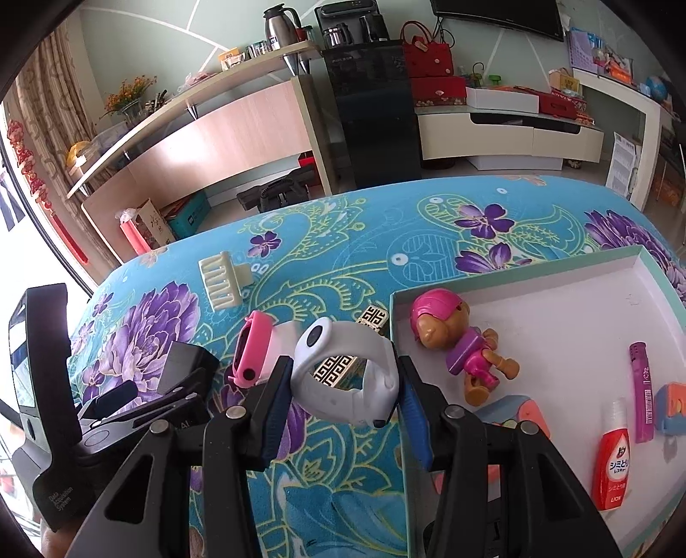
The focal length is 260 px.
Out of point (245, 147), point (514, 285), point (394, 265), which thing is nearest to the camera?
point (514, 285)

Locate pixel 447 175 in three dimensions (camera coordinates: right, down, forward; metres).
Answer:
(0.541, -0.612, 1.165)

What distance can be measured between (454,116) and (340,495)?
130.6cm

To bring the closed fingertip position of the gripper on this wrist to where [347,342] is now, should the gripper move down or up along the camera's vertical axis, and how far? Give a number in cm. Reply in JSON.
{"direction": "up", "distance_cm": 1.9}

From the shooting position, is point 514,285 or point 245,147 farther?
point 245,147

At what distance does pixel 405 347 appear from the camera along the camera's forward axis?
176 millimetres

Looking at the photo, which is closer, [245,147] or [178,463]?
[178,463]

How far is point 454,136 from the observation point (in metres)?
0.975

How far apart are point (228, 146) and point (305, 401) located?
1.431 m

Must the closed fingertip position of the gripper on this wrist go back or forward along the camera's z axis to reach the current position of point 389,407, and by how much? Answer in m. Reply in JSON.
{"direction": "back", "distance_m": 0.027}

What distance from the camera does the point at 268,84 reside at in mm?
1050

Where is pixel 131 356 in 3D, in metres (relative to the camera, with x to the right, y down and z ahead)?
(-0.254, 0.074, 0.237)

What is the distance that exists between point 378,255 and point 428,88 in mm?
1260

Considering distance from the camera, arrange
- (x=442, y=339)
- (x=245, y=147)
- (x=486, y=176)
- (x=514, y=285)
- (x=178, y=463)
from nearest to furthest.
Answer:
(x=178, y=463) → (x=442, y=339) → (x=514, y=285) → (x=486, y=176) → (x=245, y=147)

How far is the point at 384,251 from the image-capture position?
24.3 cm

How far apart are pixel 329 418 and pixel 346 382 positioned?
5.7 cm

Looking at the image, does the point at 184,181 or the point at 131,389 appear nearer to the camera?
the point at 131,389

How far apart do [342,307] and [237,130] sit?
130.6cm

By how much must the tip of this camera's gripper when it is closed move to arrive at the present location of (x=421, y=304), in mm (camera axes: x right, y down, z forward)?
(47, -31, 27)

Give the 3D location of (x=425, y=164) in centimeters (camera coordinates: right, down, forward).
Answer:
(43.0, -67.5, 119.1)

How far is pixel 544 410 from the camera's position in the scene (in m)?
0.118

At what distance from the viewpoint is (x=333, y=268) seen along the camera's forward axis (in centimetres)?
24.6

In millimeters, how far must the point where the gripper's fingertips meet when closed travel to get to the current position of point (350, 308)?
89

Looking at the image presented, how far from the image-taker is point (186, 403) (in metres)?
0.117

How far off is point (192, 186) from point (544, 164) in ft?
6.799

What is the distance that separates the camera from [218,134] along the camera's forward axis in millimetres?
1061

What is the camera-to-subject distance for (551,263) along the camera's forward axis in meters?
0.156
